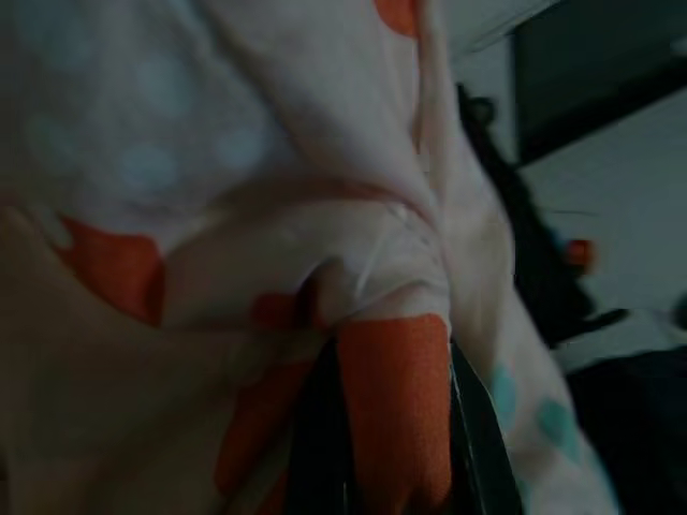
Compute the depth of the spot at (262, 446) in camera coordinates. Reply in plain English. From where the picture was taken, the spot at (262, 446) is about 8.4 cm away.
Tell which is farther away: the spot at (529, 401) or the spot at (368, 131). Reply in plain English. Out of the spot at (529, 401) and the spot at (368, 131), the one further from the camera is the spot at (529, 401).
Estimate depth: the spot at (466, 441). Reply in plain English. The distance between the lens and the spot at (466, 441) is 7.2 cm.
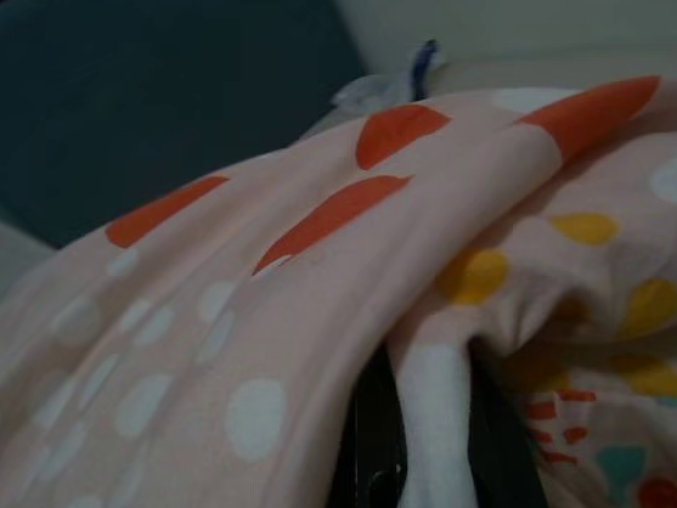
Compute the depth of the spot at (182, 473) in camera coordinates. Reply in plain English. From where the picture was taken, the spot at (182, 473) is about 7.5 cm away.
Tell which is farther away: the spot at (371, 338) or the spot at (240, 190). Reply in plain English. Out of the spot at (371, 338) and the spot at (240, 190), the one further from the camera is the spot at (240, 190).
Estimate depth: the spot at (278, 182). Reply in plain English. The distance between the lens and the spot at (278, 182) is 16.3 cm.
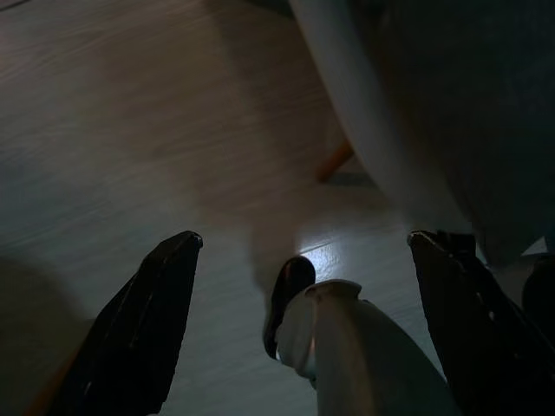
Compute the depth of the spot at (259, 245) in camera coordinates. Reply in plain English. From where the picture was taken, the spot at (259, 245) is about 61.7 cm away.
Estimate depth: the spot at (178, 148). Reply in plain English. The distance between the lens and the spot at (178, 148) is 60.2 cm.
